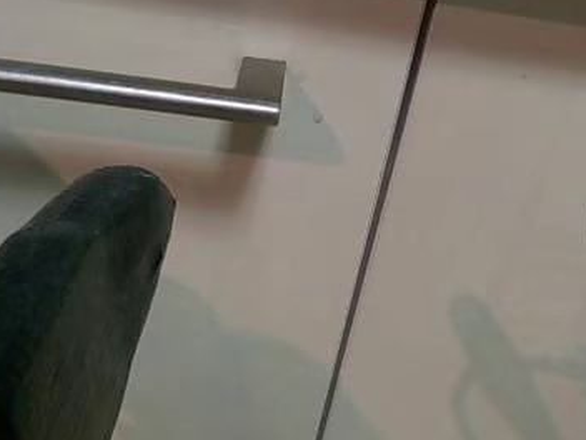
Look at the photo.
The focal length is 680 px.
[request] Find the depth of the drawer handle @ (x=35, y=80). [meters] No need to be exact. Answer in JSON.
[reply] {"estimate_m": 0.19}
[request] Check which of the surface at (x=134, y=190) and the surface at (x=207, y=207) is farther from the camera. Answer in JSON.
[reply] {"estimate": "surface at (x=207, y=207)"}
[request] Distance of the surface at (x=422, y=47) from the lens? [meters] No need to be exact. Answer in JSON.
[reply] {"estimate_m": 0.21}
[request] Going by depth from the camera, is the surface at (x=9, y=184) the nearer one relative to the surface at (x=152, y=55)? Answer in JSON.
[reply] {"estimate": false}
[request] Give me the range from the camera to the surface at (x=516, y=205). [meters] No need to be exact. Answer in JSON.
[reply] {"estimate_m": 0.25}
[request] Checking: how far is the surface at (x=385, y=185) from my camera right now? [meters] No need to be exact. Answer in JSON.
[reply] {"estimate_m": 0.25}
